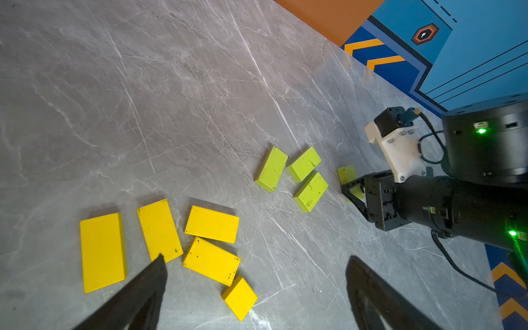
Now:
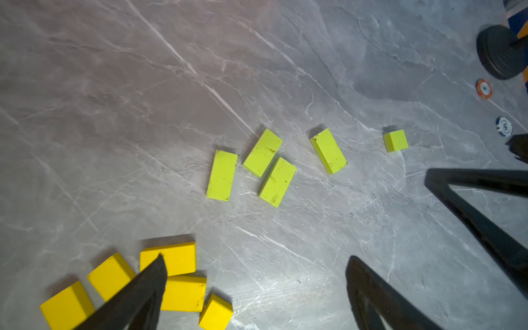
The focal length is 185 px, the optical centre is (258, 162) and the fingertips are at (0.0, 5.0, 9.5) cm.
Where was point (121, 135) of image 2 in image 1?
[200, 103]
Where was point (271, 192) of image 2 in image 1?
[308, 197]
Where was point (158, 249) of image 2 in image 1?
[208, 209]
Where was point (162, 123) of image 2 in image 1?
[234, 109]
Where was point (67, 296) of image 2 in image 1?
[109, 222]
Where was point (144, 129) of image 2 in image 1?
[219, 107]
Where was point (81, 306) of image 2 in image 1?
[120, 237]
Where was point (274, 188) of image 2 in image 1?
[310, 195]
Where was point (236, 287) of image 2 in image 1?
[260, 276]
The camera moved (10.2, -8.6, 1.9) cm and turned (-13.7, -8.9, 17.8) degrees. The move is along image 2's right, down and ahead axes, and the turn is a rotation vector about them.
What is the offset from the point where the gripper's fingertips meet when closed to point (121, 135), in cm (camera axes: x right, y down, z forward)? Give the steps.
In image 1: (200, 103)
Lens distortion: small
Without the rotation = (200, 103) rotated by (13.7, 8.9, -17.8) degrees = (203, 72)
Parallax in x = 203 - 121 = 82 px
Pixels from centre = 203 - 258 = -55 px
Depth = (focal length * move right - pixels from centre * move ahead) / parallax = (185 * 10.2 - (-55) * 1.9) / 82 = (1887 - (-104.5)) / 82 = 1991.5 / 82 = 24.3 cm
Right of the camera ~ -17.9 cm
Down from the camera ~ -3.3 cm
From the fingertips = (right, down, depth) - fingertips = (-17.9, -3.3, 24.3) - (0.0, 5.0, 9.5) = (-17.9, -8.3, 14.8) cm
Would closing now pinch that exact spot? no
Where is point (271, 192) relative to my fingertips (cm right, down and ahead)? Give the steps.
In image 1: (308, 197)
Lens distortion: small
Without the rotation = (308, 197) rotated by (13.7, 8.9, -17.8) degrees = (342, 131)
Parallax in x = 342 - 271 = 71 px
Pixels from centre = 342 - 258 = 84 px
Depth = (focal length * move right - pixels from centre * move ahead) / parallax = (185 * 10.2 - 84 * 1.9) / 71 = (1887 - 159.6) / 71 = 1727.4 / 71 = 24.3 cm
Right of the camera ~ 1.8 cm
Down from the camera ~ 3.8 cm
From the fingertips = (right, down, depth) - fingertips = (1.8, 3.8, 24.3) - (0.0, 5.0, 9.5) = (1.8, -1.2, 14.8) cm
Would closing now pinch that exact spot? no
